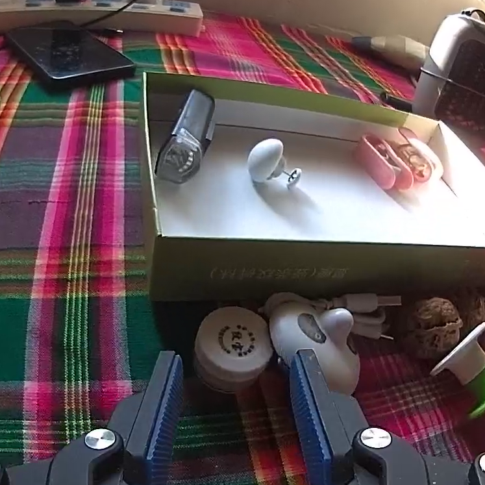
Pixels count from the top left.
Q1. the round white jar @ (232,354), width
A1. 2.7 cm

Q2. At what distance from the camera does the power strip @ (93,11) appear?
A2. 35.1 cm

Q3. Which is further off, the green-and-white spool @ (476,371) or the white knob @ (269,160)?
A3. the white knob

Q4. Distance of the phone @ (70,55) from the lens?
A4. 28.0 cm

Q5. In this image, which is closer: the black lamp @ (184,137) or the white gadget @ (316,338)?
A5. the white gadget

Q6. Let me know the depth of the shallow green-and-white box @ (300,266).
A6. 15.5 cm

